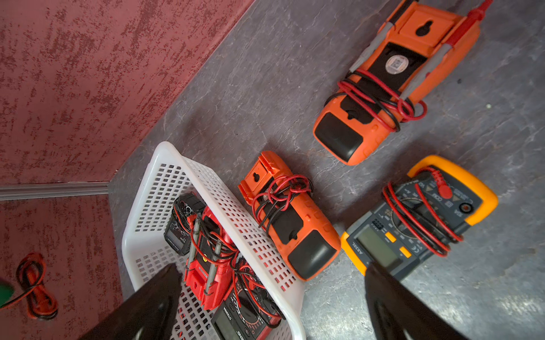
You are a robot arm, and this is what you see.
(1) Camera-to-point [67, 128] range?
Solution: roughly 0.478 m
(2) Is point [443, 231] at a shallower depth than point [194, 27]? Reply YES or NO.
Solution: YES
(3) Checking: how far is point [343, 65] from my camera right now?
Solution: roughly 0.273 m
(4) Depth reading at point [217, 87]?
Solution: roughly 0.413 m
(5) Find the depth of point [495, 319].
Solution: roughly 0.187 m
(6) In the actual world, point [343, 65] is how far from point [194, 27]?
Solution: roughly 0.314 m
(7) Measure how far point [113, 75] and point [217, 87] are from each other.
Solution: roughly 0.224 m
